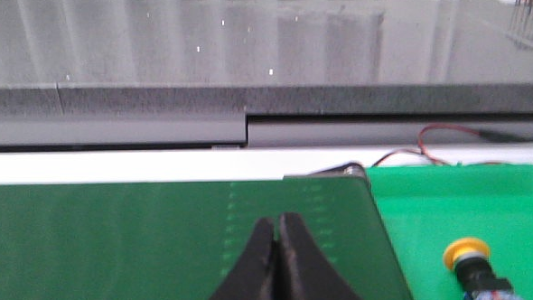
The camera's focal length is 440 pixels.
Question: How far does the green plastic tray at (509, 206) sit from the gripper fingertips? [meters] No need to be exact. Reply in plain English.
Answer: The distance separating the green plastic tray at (509, 206) from the fingertips is 0.44m.

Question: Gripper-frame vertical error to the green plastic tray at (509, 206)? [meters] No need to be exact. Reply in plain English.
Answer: For the arm to point straight at the green plastic tray at (509, 206), its up/down shift in the tool frame is 0.17m down.

